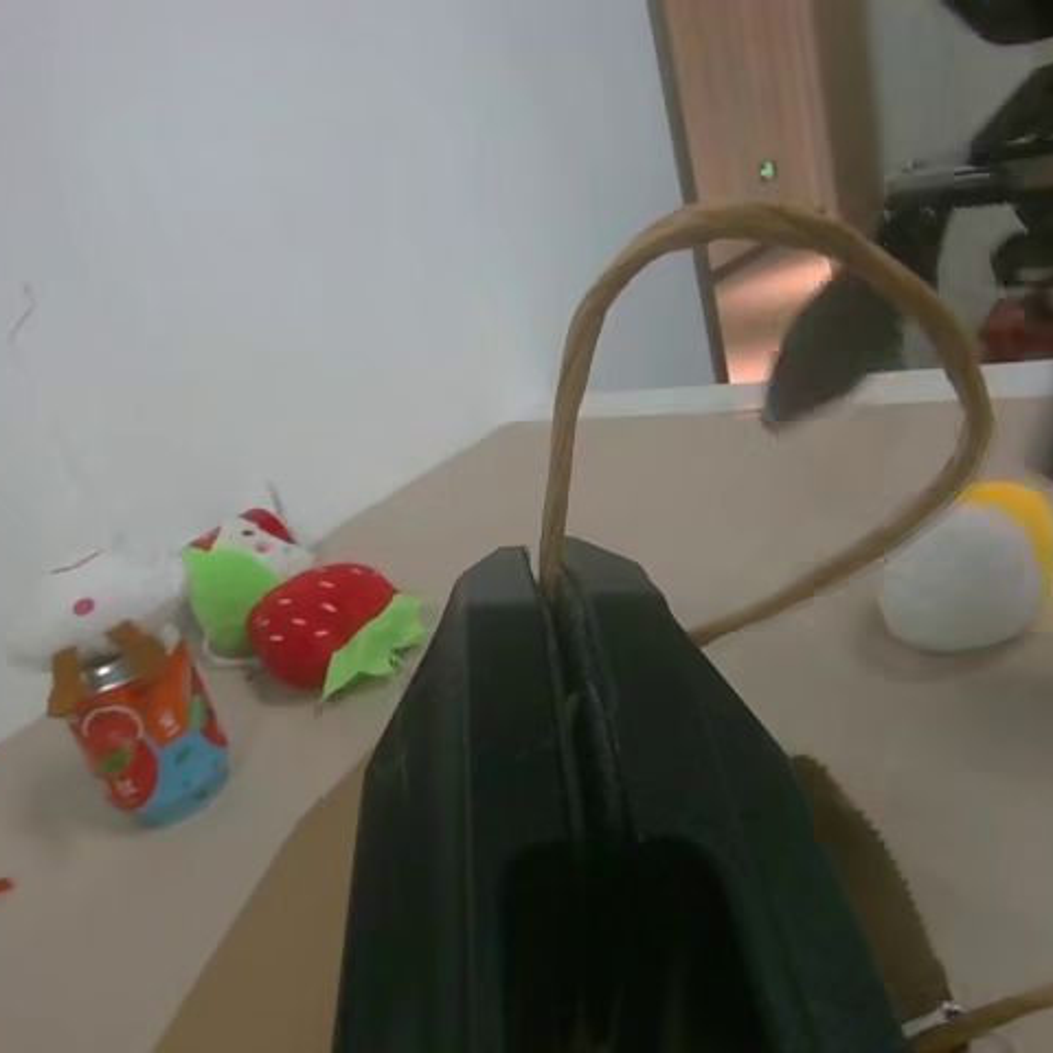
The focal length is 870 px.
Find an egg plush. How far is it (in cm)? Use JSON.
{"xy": [968, 586], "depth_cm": 34.1}
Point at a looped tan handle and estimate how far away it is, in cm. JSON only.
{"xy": [698, 224], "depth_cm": 7.9}
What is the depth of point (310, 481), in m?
0.710
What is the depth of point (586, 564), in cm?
8.4
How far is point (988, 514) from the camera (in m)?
0.349
